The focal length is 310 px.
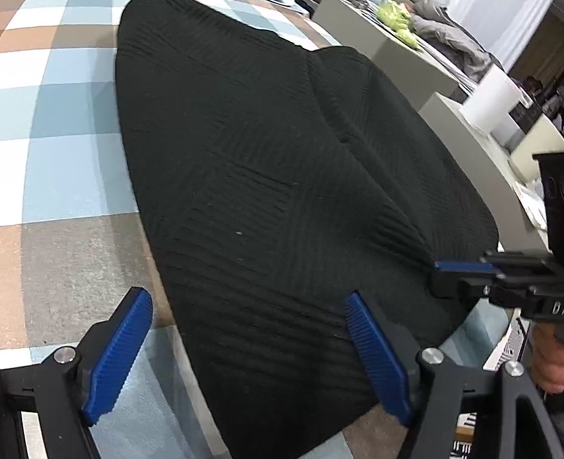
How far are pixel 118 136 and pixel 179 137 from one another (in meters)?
0.052

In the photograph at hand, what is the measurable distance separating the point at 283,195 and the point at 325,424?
0.117 metres

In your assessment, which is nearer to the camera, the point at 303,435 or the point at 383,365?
the point at 383,365

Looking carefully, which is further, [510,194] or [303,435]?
[510,194]

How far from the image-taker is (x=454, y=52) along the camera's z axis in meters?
1.827

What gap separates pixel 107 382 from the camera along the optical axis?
69 millimetres

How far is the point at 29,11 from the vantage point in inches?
7.99

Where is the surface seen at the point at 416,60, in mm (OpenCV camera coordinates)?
(412, -485, 753)

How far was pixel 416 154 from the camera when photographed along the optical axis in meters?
0.301

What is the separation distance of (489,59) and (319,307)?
249.6cm

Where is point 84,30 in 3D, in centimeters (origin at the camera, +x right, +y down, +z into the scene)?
(-20.1, -20.7, 22.3)

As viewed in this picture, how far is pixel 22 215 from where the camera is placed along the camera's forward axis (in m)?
0.119

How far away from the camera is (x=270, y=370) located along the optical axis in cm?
11.8

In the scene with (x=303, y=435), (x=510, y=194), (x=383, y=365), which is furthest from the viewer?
(x=510, y=194)

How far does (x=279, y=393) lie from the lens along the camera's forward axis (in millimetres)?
115

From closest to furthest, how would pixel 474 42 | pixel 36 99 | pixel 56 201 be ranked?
pixel 56 201 → pixel 36 99 → pixel 474 42

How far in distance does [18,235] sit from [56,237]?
0.022 m

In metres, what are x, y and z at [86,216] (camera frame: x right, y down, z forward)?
(-0.102, -0.006, 0.139)

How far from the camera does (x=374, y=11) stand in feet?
2.919

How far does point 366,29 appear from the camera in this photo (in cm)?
72.8

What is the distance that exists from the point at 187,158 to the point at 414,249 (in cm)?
15.0

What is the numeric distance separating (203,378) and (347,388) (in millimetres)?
63

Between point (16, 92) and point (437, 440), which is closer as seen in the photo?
point (437, 440)
